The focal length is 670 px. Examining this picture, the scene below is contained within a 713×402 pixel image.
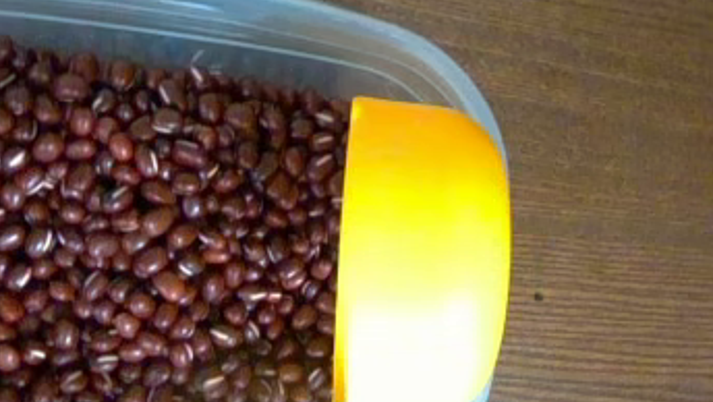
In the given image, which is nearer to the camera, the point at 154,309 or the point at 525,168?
the point at 154,309

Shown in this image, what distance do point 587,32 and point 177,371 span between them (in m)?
0.192

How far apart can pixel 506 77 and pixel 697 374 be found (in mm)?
150

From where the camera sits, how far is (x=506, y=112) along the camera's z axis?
0.245m

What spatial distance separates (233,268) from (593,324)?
0.157 meters

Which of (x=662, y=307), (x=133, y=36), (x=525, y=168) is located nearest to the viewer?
(x=133, y=36)

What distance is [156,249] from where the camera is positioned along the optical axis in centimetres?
16.1

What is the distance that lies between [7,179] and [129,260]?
0.108 feet

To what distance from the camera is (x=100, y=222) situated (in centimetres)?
15.8

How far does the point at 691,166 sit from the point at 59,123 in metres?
0.238

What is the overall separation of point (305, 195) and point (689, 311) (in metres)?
0.186

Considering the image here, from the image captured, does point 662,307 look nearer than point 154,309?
No

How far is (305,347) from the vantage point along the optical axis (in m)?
0.179

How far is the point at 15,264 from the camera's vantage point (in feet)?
0.509

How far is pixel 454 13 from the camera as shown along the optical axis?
9.36 inches

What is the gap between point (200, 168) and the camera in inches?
6.42

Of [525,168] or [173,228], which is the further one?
[525,168]

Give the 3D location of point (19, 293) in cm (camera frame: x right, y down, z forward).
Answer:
(-7.9, 2.2, 15.7)

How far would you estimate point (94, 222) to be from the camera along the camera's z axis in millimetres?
158

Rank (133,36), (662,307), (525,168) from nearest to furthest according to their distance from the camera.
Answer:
(133,36), (525,168), (662,307)

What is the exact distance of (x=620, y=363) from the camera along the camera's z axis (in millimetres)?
266

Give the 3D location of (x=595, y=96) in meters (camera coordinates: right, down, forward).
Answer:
(0.091, -0.040, 0.258)

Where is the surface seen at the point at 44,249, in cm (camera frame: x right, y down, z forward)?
(-7.3, 1.1, 15.5)
